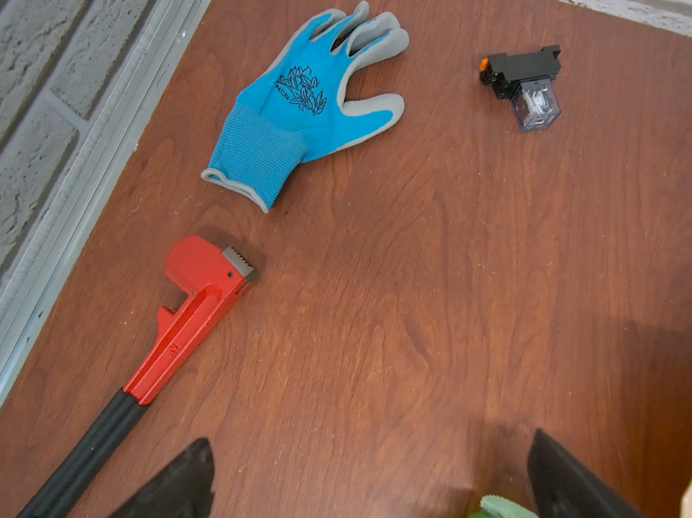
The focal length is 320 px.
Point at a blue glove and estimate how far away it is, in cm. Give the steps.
Position in the image: (290, 123)
Edges: (240, 193), (397, 21)
Span in the image = √((397 - 240)² + (193 - 21)²) = 233 px
Real span ≈ 21.5 cm
Distance from the camera = focal length · real span / span in the image = 320 · 21.5 / 233 = 29.5 cm
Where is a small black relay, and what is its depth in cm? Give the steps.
Position in the image: (519, 77)
Edges: (518, 55), (530, 130)
Span in the image = √((530 - 518)² + (130 - 55)²) = 76 px
Real span ≈ 6.8 cm
Distance from the camera = focal length · real span / span in the image = 320 · 6.8 / 76 = 28.6 cm
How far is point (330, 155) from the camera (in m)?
0.29
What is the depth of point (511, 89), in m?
0.31
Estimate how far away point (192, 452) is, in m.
0.08
